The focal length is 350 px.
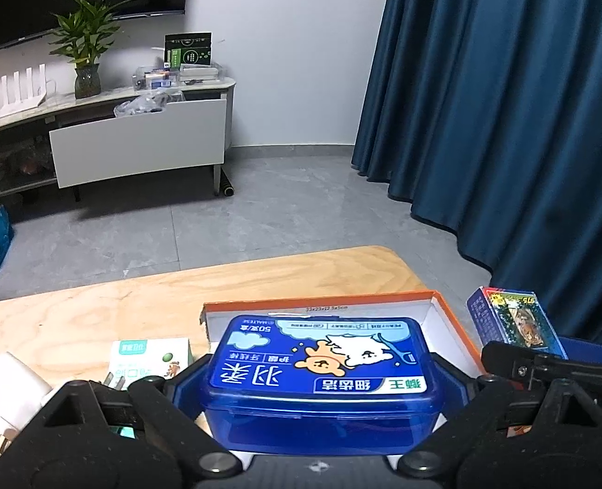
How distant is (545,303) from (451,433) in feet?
3.784

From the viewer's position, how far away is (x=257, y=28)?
1.312 meters

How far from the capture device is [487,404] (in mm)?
73

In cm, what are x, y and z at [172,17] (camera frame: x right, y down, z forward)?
(-55.1, -97.0, 115.8)

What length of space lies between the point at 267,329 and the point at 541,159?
3.469ft

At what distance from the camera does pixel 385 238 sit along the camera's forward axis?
4.059 feet

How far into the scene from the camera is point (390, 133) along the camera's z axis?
150.0 cm

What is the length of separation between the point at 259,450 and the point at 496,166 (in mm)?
1170

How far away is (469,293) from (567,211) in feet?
1.385

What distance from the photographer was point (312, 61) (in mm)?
1481

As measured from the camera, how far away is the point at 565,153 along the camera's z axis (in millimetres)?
730

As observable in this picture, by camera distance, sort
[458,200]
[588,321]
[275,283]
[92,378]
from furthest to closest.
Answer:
[458,200]
[588,321]
[275,283]
[92,378]

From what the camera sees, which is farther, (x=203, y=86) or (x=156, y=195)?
(x=156, y=195)

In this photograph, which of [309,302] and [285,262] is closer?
[309,302]

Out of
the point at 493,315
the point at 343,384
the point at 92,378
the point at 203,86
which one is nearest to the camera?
the point at 343,384

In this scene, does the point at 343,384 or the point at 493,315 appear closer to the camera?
the point at 343,384

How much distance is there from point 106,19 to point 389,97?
121.6 cm

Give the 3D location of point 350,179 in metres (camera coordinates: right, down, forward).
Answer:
(0.234, -0.311, 1.631)

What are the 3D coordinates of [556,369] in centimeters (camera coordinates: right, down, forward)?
(10.2, 4.7, 10.4)

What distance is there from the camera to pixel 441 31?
1.088m

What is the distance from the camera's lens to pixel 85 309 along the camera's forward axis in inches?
12.76

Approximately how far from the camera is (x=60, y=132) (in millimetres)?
866

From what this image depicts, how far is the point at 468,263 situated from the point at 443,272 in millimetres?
150
